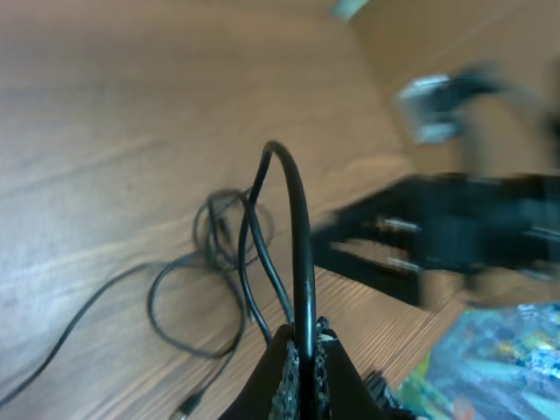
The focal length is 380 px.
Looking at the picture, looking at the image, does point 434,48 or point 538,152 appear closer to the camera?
point 538,152

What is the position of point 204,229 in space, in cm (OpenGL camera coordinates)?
(-10.8, -2.8, -56.4)

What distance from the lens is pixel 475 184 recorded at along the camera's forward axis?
0.650ft

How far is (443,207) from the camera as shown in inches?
7.67

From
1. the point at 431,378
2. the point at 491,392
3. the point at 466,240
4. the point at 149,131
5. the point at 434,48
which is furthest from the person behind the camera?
the point at 431,378

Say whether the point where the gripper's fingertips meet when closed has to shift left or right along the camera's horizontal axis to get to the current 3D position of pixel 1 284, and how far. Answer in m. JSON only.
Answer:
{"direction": "left", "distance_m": 0.294}

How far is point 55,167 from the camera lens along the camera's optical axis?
0.48 meters

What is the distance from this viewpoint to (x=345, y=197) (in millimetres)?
764

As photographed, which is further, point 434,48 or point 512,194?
point 434,48

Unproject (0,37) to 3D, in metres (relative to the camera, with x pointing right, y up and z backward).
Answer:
(-0.337, 0.209, -0.487)

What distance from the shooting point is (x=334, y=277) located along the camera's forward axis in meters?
0.68

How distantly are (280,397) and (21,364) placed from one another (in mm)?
449

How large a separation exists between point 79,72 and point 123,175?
0.15 metres

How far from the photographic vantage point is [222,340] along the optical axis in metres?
0.53

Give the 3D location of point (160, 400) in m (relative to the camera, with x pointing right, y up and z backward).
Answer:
(-0.142, -0.229, -0.465)

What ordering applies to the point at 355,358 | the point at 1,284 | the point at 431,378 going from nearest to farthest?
the point at 1,284 → the point at 355,358 → the point at 431,378

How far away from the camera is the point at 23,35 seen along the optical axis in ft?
1.65

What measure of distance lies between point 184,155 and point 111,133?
0.10m

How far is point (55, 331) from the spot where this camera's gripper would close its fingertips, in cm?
42.7

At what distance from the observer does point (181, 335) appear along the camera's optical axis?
50.2cm

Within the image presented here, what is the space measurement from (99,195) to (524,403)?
3.529ft

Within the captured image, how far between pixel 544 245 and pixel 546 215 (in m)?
0.02

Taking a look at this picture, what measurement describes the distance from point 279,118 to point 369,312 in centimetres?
40.4

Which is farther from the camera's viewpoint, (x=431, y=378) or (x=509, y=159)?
(x=431, y=378)

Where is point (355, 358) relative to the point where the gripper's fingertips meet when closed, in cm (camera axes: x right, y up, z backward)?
(12.6, -22.7, -56.0)

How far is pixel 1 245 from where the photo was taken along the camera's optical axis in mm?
425

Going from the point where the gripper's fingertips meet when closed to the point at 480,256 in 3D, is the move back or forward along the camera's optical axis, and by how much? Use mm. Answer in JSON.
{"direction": "forward", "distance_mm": 105}
